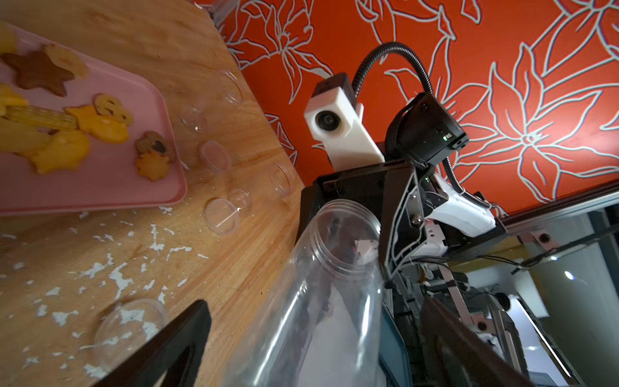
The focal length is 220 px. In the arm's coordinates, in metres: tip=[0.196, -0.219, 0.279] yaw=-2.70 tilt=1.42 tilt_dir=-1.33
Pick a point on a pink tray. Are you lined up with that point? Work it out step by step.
Pink tray: at (106, 184)
Going straight down, the gripper lands at: (81, 385)
Error right in the image ≈ -0.096 m (measured parallel to the ground, though from here the point appears right of the landing spot)
Error up in the image ≈ 0.171 m
Image right, in the arm's axes = (cos(yaw), sin(yaw)) = (cos(-2.70), sin(-2.70)) = (-0.904, -0.427)
Image up, in the arm's axes = (-sin(yaw), cos(yaw)) = (0.427, -0.904)
Move = error right * image right + error up * image up = -0.096 * (-0.904, -0.427) + 0.171 * (0.427, -0.904) = (0.160, -0.114) m
New position = tip + move = (0.196, -0.219) + (0.160, -0.114) = (0.356, -0.333) m
Distance to move = sqrt(0.160^2 + (-0.114)^2) = 0.196 m
Lined up (within 0.02 m)? 0.196 >= 0.02, so no
